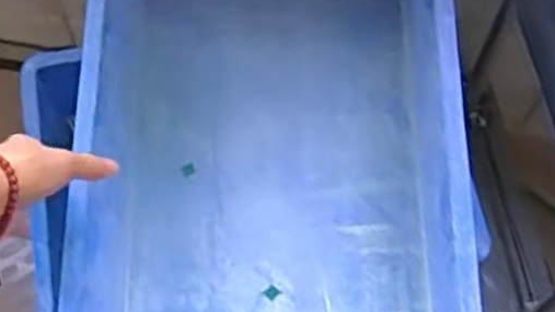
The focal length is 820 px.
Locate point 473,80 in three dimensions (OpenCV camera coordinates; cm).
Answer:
(28.2, -10.9, 119.1)

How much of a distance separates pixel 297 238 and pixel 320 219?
0.032 m

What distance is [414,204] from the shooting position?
0.886 meters

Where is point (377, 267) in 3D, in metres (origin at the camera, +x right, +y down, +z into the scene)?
(0.103, 0.115, 0.857)

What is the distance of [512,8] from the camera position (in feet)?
3.217

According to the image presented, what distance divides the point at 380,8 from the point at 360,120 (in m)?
0.150

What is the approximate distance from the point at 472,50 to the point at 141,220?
0.531 meters

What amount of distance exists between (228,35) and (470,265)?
409 mm

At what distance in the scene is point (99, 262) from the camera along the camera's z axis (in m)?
0.754

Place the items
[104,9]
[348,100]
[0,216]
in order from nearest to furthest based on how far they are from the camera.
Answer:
[0,216], [104,9], [348,100]

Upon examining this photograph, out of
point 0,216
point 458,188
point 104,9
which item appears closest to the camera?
point 0,216

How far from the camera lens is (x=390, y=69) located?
0.937 metres

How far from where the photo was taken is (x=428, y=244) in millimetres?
867

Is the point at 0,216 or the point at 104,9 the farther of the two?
the point at 104,9

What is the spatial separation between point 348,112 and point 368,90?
1.37 inches

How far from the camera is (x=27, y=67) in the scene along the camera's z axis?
3.150ft

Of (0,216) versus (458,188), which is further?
(458,188)

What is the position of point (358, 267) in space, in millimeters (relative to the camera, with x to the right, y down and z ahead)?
(83, 115, 856)

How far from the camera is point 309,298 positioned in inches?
33.64

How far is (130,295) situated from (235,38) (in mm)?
312

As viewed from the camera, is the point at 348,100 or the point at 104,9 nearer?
the point at 104,9

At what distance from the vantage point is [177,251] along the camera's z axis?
0.885 meters

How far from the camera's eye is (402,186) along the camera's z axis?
89.3 cm
